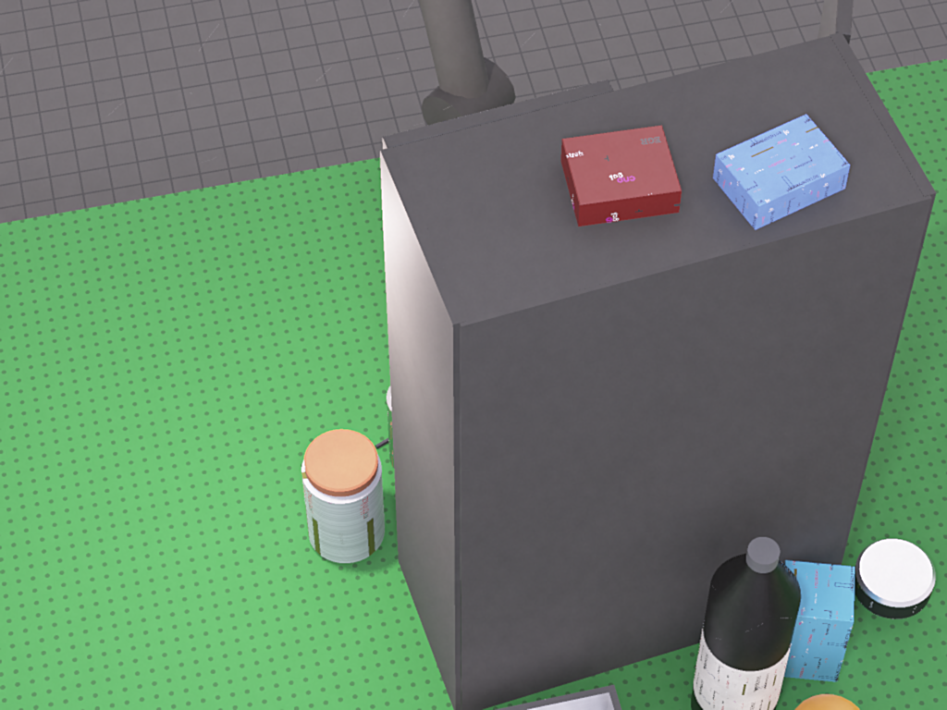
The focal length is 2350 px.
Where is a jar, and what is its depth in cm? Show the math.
Position in the image: (343, 495)
Edge pixels: (304, 498), (382, 494)
Apparent size = √((382 − 304)² + (498 − 494)²) = 78 px
True size ≈ 8.1 cm
Depth = focal length × true size ÷ apparent size = 2350 × 8.1 ÷ 78 = 244.0 cm
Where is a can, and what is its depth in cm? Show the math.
Position in the image: (893, 578)
Edge pixels: (854, 567), (933, 590)
Apparent size = √((933 − 854)² + (590 − 567)²) = 82 px
True size ≈ 8.5 cm
Depth = focal length × true size ÷ apparent size = 2350 × 8.5 ÷ 82 = 243.6 cm
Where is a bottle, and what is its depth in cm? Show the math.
Position in the image: (746, 631)
Edge pixels: (705, 619), (792, 634)
Apparent size = √((792 − 705)² + (634 − 619)²) = 88 px
True size ≈ 8.5 cm
Depth = focal length × true size ÷ apparent size = 2350 × 8.5 ÷ 88 = 227.0 cm
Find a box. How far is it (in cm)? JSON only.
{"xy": [821, 620], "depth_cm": 236.3}
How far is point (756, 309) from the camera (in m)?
2.01
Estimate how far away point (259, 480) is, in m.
2.61
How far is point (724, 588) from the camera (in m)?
2.24
